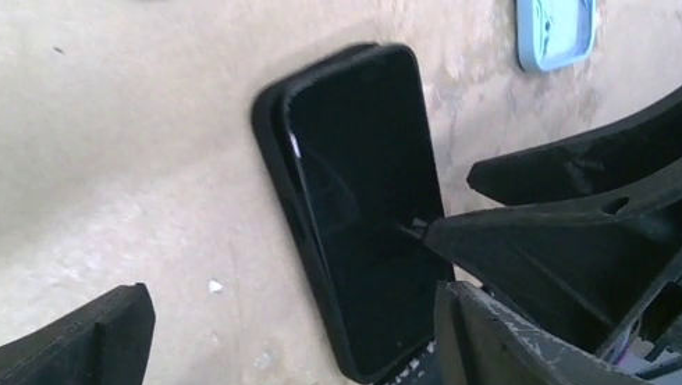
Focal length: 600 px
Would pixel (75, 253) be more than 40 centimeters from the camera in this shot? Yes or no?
no
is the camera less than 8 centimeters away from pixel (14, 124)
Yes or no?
no
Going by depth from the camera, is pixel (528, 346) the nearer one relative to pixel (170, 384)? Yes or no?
yes
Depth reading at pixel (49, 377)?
9.6 centimeters
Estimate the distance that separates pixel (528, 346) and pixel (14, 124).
15.9 centimeters
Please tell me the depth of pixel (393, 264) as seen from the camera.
28.8 centimeters
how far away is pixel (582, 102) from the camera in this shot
41.4 centimeters
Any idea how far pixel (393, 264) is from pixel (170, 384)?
11.6 centimeters
